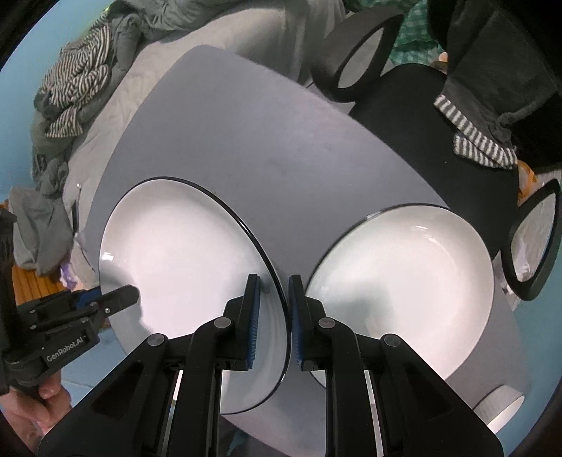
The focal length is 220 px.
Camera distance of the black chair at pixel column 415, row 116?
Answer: 12.0 inches
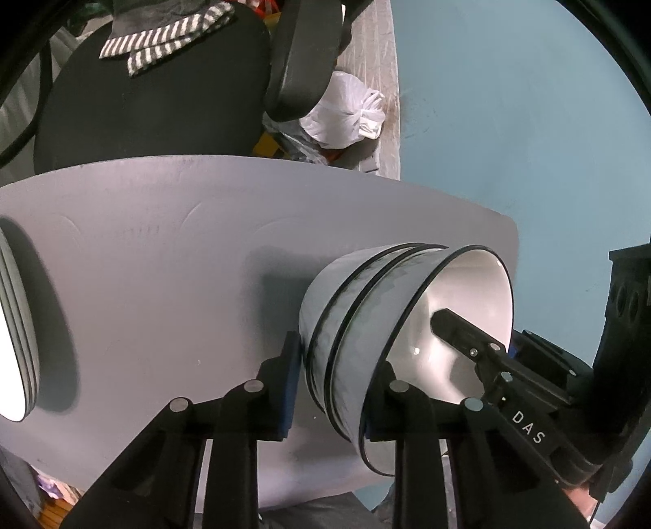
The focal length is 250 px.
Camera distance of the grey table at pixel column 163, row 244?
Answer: 4.8 inches
